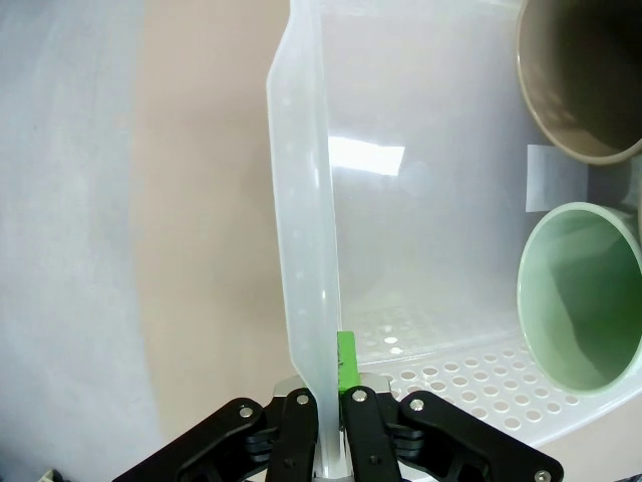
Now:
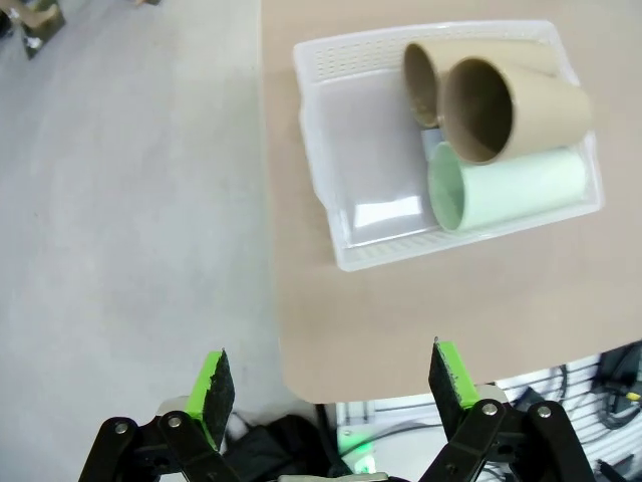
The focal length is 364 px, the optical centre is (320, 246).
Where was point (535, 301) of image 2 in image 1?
hidden
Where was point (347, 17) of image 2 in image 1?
out of view
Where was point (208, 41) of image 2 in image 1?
out of view
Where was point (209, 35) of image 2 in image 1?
out of view
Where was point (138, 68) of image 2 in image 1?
out of view
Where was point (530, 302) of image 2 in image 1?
hidden
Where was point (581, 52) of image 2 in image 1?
out of view
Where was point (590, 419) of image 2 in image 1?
out of view
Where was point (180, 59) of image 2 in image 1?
out of view
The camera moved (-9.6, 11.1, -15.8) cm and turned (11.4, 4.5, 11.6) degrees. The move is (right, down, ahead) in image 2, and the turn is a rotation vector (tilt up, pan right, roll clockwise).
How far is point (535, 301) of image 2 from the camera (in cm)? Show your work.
Same point in image 1: hidden, so can't triangulate
Depth by eye ≈ 38.4 cm
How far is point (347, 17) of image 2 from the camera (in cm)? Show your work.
Same point in image 1: out of view, so can't triangulate
Depth by eye ≈ 36.8 cm
